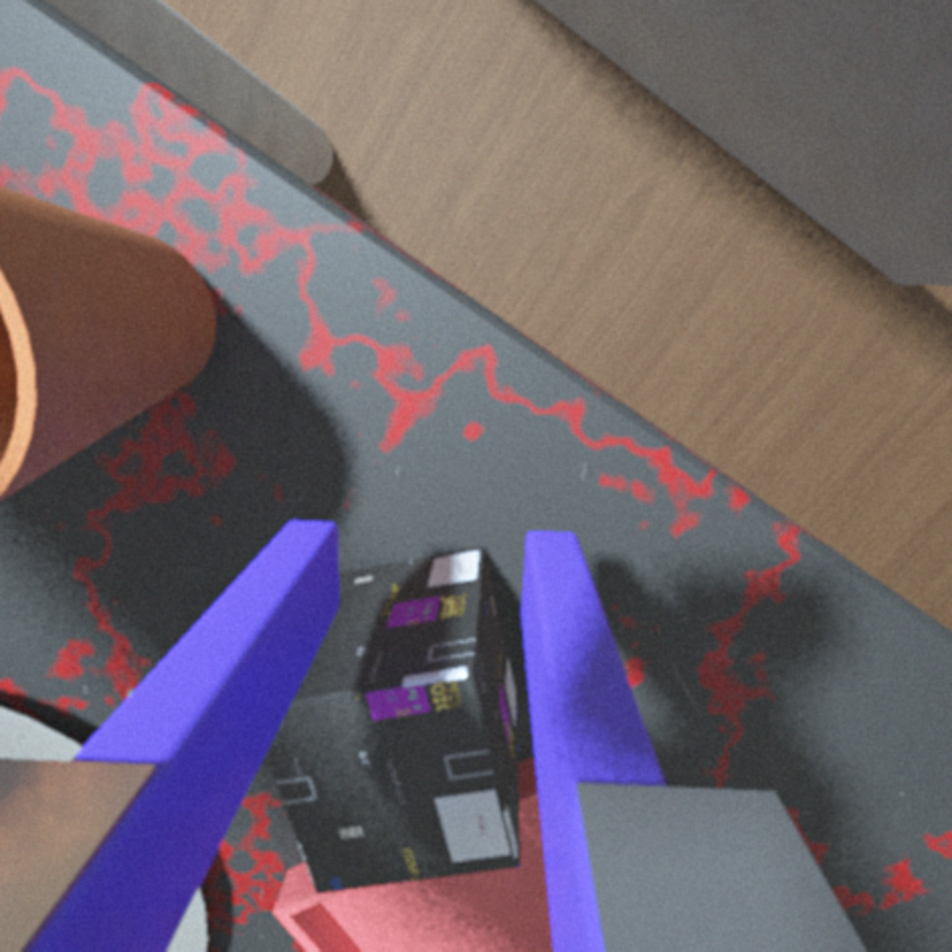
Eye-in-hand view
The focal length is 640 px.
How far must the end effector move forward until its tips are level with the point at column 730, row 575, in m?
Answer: 0.070 m
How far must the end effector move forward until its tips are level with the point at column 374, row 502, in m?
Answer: 0.072 m
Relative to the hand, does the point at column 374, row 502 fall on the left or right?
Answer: Left
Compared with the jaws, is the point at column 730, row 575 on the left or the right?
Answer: Right
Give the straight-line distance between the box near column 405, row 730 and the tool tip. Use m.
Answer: 0.042 m
